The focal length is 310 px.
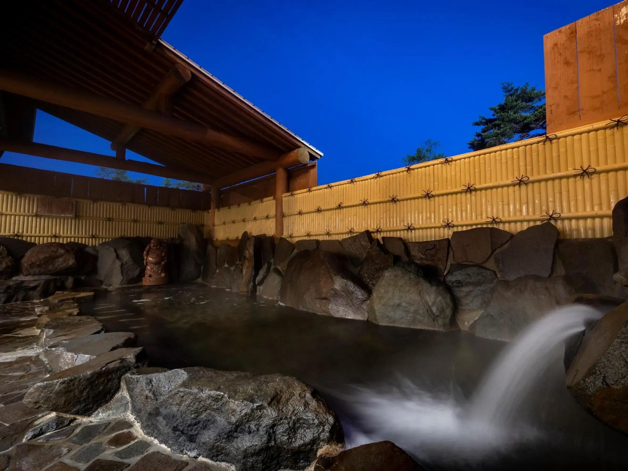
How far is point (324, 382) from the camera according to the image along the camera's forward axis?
3.04 metres

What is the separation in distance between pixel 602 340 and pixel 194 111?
998 centimetres

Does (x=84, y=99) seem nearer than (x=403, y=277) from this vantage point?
No

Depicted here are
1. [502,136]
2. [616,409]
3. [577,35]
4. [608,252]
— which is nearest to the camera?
[616,409]

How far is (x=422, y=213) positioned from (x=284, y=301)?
3820mm

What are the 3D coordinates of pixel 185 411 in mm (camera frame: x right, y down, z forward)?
(-840, 1146, 1988)

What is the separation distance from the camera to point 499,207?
547cm

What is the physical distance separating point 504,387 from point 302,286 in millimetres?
4757

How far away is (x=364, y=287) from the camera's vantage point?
6.35 m

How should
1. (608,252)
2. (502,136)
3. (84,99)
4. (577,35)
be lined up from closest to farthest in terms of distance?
(608,252) < (577,35) < (84,99) < (502,136)

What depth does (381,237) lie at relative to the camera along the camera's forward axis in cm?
720

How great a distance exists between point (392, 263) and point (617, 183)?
3.59m

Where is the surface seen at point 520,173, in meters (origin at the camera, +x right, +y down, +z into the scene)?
(3.56, -1.06, 5.25)

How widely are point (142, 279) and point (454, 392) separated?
36.5ft

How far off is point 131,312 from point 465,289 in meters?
6.35

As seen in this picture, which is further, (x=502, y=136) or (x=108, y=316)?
(x=502, y=136)

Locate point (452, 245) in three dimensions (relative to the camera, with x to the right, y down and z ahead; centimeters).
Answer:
(261, 18, 576)

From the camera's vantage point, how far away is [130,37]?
6.99 metres

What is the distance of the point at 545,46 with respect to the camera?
17.8ft

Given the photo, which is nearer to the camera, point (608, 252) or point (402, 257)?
point (608, 252)

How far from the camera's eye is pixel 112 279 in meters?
10.4

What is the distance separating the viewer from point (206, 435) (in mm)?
1886

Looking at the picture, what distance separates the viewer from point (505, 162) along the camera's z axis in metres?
5.46
